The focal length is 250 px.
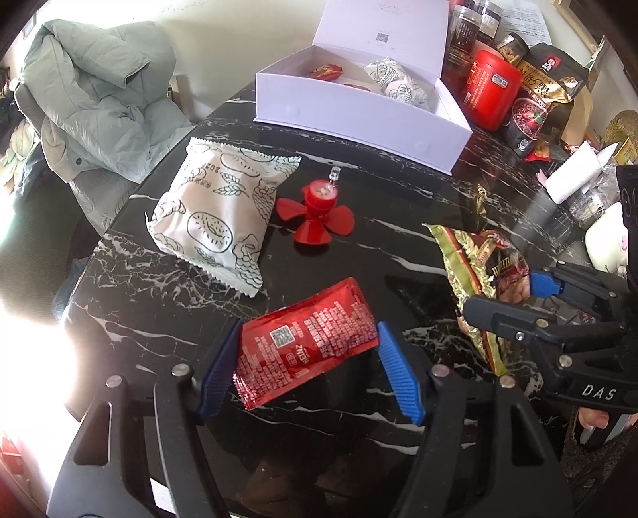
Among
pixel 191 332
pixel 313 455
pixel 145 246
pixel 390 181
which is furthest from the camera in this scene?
pixel 390 181

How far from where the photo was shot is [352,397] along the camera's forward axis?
4.54 inches

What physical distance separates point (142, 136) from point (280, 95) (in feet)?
1.808

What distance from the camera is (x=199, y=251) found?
0.408 ft

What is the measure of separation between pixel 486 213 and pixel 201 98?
88.7cm

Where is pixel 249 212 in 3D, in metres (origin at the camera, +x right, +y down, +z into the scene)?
(-0.035, -0.024, 0.134)

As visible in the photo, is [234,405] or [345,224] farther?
[345,224]

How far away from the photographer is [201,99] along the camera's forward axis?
2.190 feet

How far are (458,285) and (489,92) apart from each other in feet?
1.362

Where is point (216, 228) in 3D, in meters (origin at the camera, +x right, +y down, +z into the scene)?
(-0.051, -0.014, 0.124)

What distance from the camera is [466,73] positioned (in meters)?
0.302

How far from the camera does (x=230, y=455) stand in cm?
9.1

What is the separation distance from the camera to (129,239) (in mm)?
150

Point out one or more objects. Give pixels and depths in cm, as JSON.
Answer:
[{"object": "white snack bag", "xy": [219, 211], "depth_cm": 12.7}, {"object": "open white box", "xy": [359, 116], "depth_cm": 20.7}, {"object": "red sachet", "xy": [305, 343], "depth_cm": 10.5}]

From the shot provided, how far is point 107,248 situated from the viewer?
0.144 metres

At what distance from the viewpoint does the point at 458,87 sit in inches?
13.05

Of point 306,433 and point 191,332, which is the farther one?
point 191,332

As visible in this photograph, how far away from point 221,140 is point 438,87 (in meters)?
0.342
